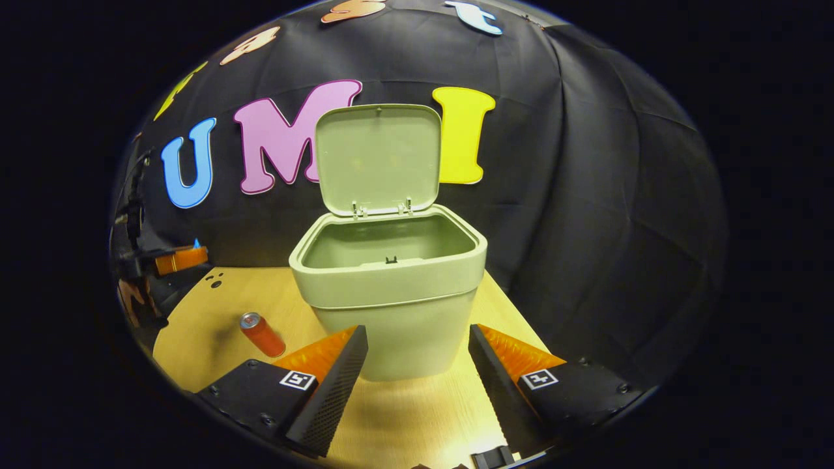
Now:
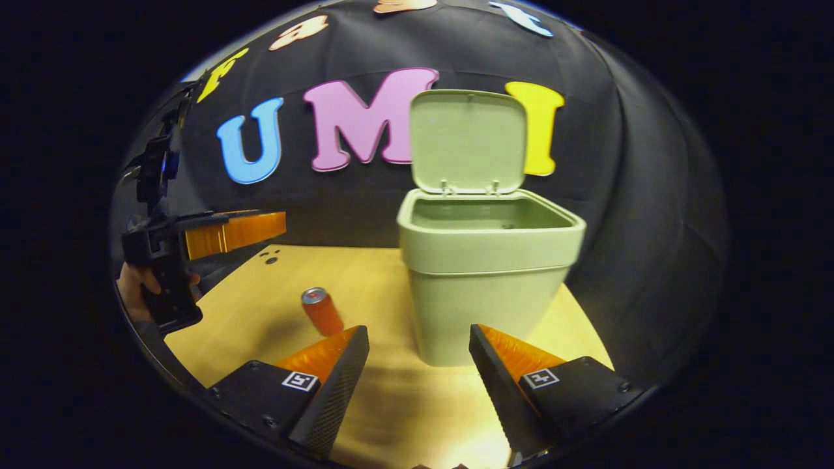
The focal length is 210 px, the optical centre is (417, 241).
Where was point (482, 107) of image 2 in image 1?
[391, 121]
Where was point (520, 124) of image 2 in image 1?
[433, 136]
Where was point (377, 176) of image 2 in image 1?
[303, 196]
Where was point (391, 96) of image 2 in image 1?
[313, 113]
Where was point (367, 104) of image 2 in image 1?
[291, 122]
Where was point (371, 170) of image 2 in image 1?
[297, 190]
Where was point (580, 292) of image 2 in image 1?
[522, 294]
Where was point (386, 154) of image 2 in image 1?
[308, 173]
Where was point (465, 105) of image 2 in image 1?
[373, 121]
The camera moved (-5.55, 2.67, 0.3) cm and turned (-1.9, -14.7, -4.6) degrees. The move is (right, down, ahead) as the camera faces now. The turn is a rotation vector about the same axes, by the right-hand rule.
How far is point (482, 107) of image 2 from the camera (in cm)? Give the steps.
Same point in image 1: (391, 121)
Lens distortion: too large to triangulate
Depth by eye ≈ 24.8 cm
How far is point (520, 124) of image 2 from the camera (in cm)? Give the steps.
Same point in image 1: (433, 136)
Lens distortion: too large to triangulate
Depth by eye ≈ 25.6 cm
